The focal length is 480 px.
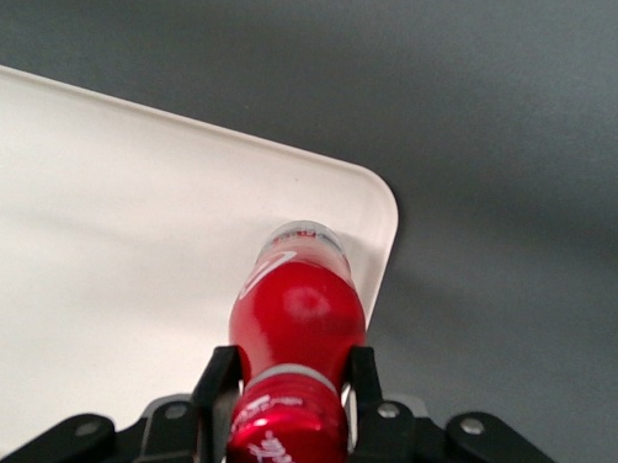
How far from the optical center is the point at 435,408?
32.4 centimetres

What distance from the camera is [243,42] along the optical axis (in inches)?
12.02

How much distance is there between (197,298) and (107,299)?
6.2 cm

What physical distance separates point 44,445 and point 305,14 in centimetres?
27.9

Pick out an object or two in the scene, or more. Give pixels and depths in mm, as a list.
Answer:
- pale cream tray (65, 222): 321 mm
- coke bottle (297, 310): 147 mm

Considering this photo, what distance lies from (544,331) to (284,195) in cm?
19.6

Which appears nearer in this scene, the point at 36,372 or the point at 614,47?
the point at 614,47

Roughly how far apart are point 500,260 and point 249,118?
19.0 cm

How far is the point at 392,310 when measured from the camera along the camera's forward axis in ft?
1.045

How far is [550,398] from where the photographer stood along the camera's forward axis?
12.61 inches

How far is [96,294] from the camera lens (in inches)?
12.78

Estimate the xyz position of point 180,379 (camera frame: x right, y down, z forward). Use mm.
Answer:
(-87, 101, 328)

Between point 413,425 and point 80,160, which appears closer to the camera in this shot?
point 413,425

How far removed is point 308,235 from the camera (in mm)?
210

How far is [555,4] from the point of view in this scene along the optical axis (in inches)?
11.64

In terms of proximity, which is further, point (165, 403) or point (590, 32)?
point (590, 32)

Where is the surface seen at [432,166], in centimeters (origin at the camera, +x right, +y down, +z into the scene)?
(8.1, -4.3, 30.8)

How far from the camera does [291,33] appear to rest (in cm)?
30.4
